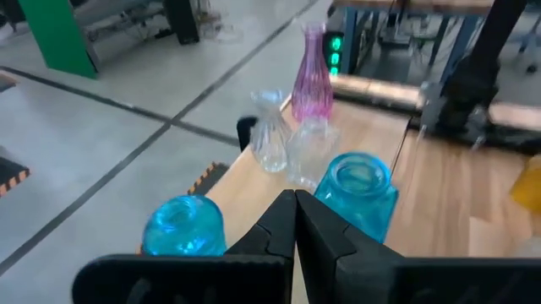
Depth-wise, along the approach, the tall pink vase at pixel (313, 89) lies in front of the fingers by 33.2 cm.
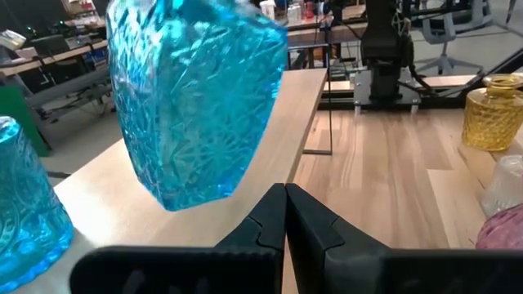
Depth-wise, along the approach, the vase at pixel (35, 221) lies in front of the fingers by 2.1 cm.
